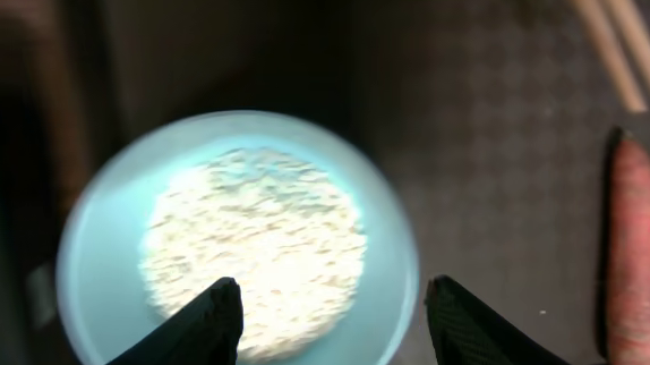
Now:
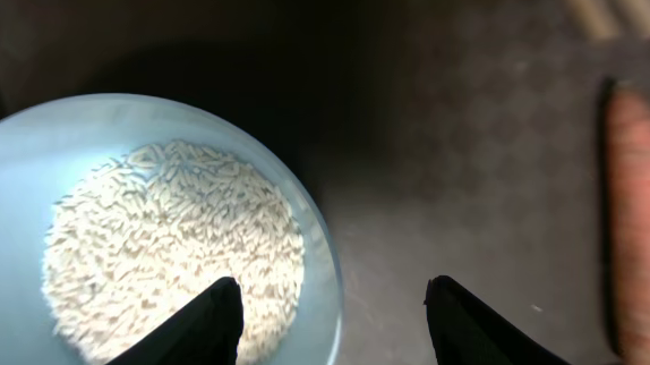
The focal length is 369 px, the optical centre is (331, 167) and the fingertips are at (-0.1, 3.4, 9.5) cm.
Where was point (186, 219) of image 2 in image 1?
[269, 214]
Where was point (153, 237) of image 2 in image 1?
[239, 227]
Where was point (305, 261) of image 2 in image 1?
[365, 257]
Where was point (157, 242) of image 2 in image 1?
[243, 231]
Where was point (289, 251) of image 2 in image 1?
[351, 248]
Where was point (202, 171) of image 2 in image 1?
[285, 175]
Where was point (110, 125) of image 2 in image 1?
[211, 135]
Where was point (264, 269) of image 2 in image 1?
[329, 262]
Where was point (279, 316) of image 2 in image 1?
[339, 303]
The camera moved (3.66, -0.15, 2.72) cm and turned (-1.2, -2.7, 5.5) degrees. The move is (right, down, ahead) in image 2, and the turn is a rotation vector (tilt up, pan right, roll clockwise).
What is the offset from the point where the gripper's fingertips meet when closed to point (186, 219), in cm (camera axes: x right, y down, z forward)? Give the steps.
Match in image 1: (269, 214)
Lens distortion: small
Corrected for the turn = (269, 214) rotated by (1.2, 2.7, -5.5) degrees = (291, 211)
Disparity in x = 291 − 186 = 105 px
Pixels from centre = 291 − 331 = -40 px
Depth = (focal length × move right − pixels from centre × move ahead) / disparity = (369 × 3.66 − (-40) × 2.72) / 105 = (1350.54 − (-108.8)) / 105 = 1459.34 / 105 = 13.9 cm
Right of the camera = (x − centre x) × depth / focal length = (186 − 331) × 13.9 / 369 = -5.5 cm
Down from the camera = (y − centre y) × depth / focal length = (219 − 167) × 13.9 / 369 = 2.0 cm
Offset = (right, down, depth) − fingertips = (-5.5, 2.0, 13.9) − (-0.1, 3.4, 9.5) = (-5.4, -1.4, 4.4) cm
Between the fingers? no
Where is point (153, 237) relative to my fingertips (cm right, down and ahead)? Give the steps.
Match in image 1: (239, 227)
Lens distortion: small
Corrected for the turn = (239, 227) rotated by (1.2, 2.7, -5.5) degrees = (263, 226)
Disparity in x = 263 − 153 = 110 px
Pixels from centre = 263 − 331 = -68 px
Depth = (focal length × move right − pixels from centre × move ahead) / disparity = (369 × 3.66 − (-68) × 2.72) / 110 = (1350.54 − (-184.96)) / 110 = 1535.5 / 110 = 14.0 cm
Right of the camera = (x − centre x) × depth / focal length = (153 − 331) × 14.0 / 369 = -6.8 cm
Down from the camera = (y − centre y) × depth / focal length = (237 − 167) × 14.0 / 369 = 2.7 cm
Offset = (right, down, depth) − fingertips = (-6.8, 2.7, 14.0) − (-0.1, 3.4, 9.5) = (-6.7, -0.7, 4.5) cm
Between the fingers? no
